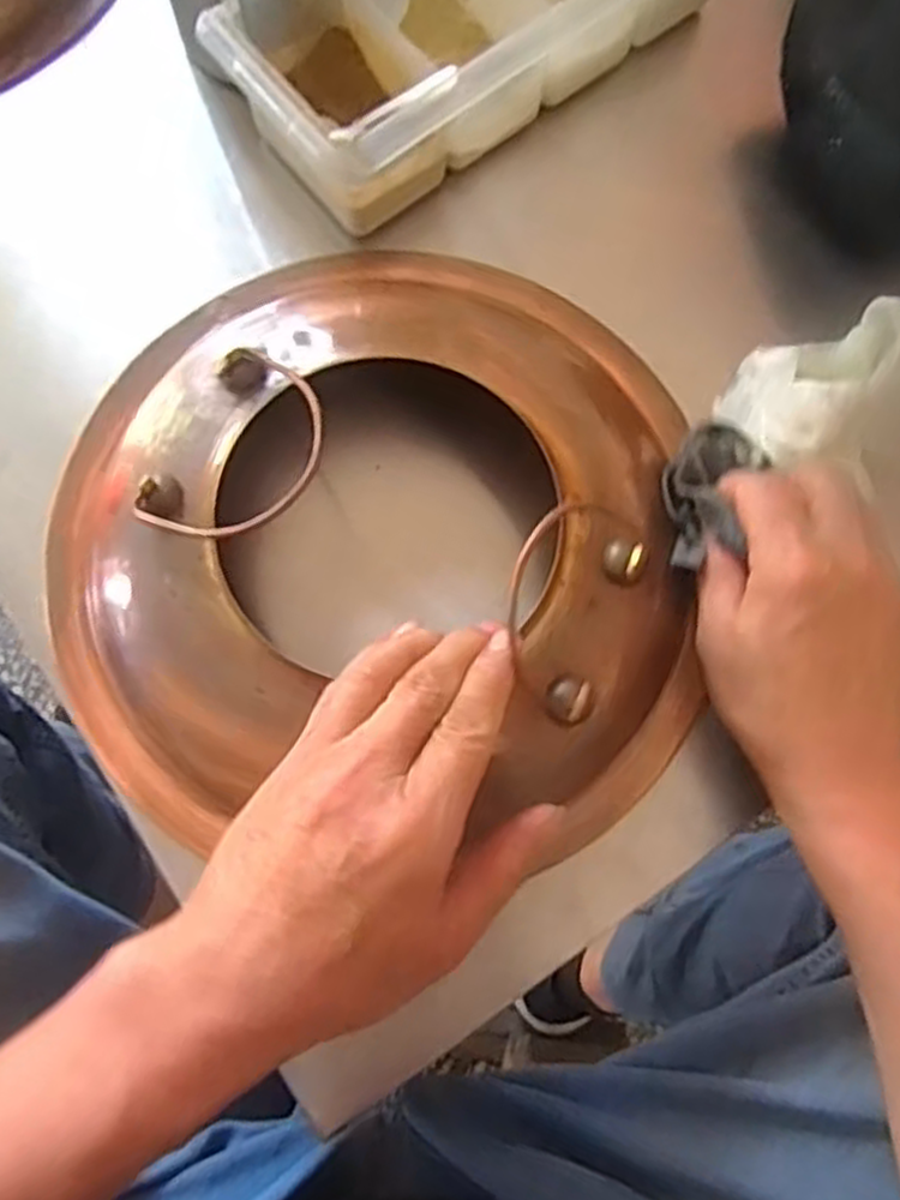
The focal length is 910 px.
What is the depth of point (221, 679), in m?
0.360
